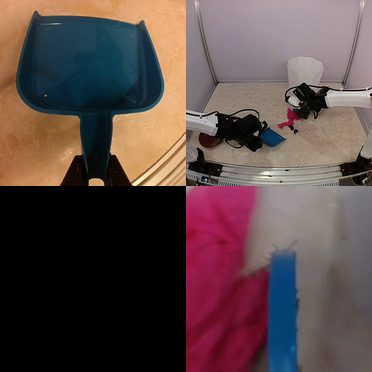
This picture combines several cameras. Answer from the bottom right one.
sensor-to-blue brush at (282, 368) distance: 0.113 m
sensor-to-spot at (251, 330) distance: 0.183 m
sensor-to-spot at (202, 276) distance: 0.156 m
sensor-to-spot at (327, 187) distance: 0.212 m
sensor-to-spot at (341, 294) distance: 0.213 m
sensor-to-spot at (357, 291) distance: 0.212 m
